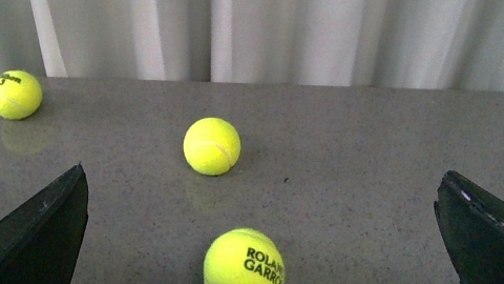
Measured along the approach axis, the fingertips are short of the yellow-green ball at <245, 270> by 13.0 cm.
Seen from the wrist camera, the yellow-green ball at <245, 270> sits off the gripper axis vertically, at 21.3 cm down.
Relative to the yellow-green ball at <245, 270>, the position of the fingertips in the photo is higher.
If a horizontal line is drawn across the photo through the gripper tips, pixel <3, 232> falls below it.
